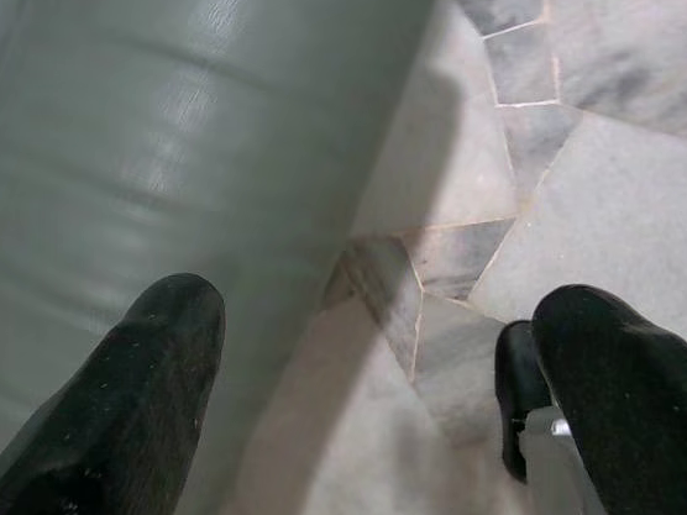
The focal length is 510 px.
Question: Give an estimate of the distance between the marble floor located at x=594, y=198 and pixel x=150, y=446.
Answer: Approximately 688 mm

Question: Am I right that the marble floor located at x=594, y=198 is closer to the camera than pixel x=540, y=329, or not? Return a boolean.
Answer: False

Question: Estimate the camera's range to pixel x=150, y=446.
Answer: Approximately 66 mm

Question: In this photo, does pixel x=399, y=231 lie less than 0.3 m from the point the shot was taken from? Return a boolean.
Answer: False

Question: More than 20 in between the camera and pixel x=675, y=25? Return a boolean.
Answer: True

